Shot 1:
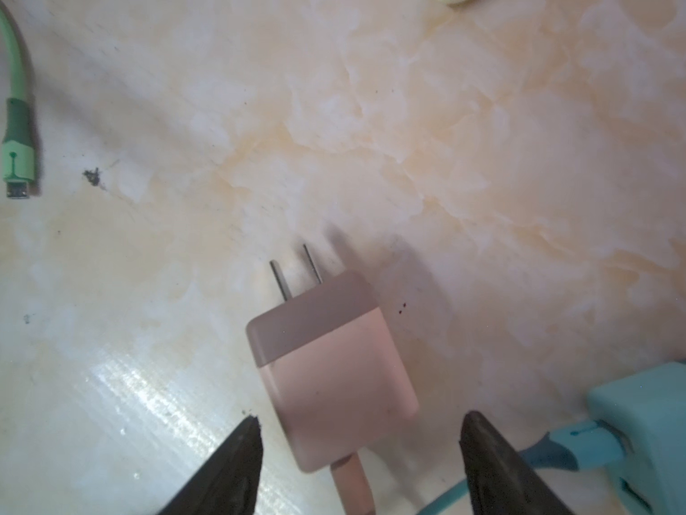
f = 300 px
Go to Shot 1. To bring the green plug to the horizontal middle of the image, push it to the right.
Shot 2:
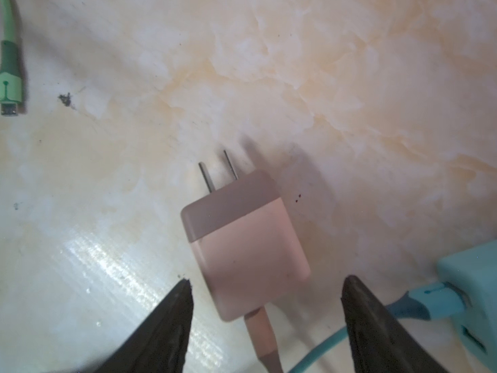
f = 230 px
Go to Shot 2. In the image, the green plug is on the left.
